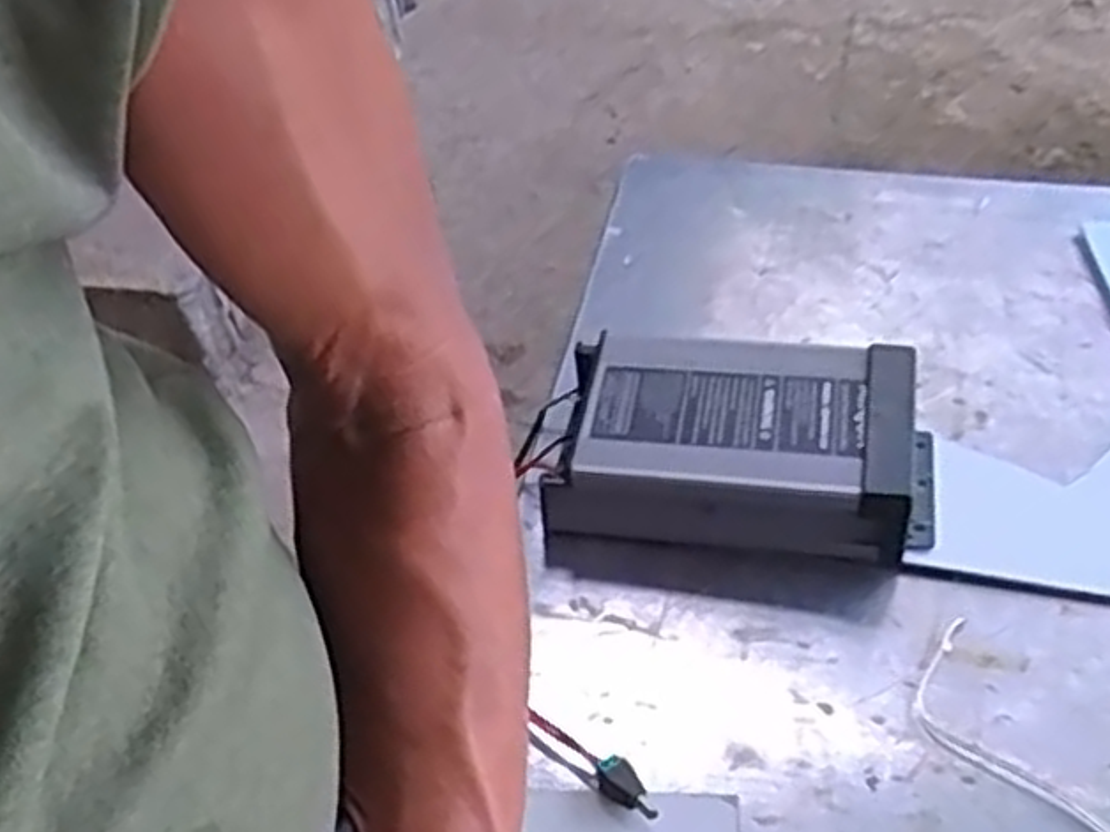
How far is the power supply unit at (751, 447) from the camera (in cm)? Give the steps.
Edge pixels: (543, 482), (913, 497)
Physical size ≈ 19.0 cm
Apparent size = √((913 − 543)² + (497 − 482)²) = 370 px
Focal length ≈ 1160 px
Depth = focal length × physical size / apparent size = 1160 × 19.0 / 370 = 59.6 cm
